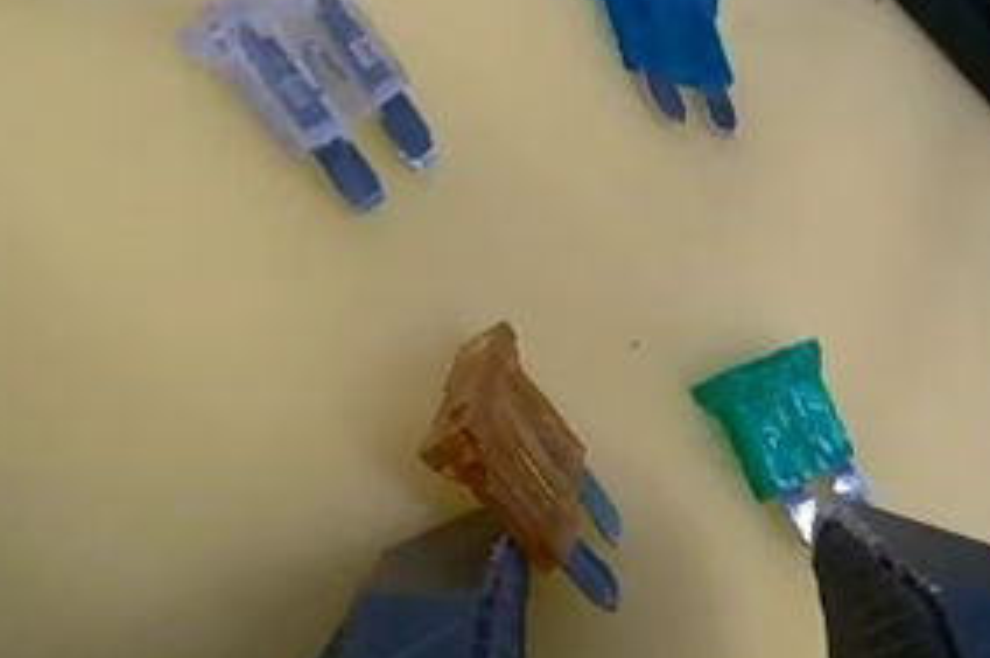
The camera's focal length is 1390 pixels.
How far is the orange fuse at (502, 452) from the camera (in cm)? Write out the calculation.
Physical size ≈ 2.1 cm
Opposite edges: (452, 369), (591, 600)
Size in pixels = √((591 − 452)² + (600 − 369)²) = 270 px
Depth = focal length × physical size / size in pixels = 1390 × 2.1 / 270 = 10.8 cm
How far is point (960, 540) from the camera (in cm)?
8.7
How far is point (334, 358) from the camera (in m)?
0.105
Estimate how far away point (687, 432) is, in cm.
13.1
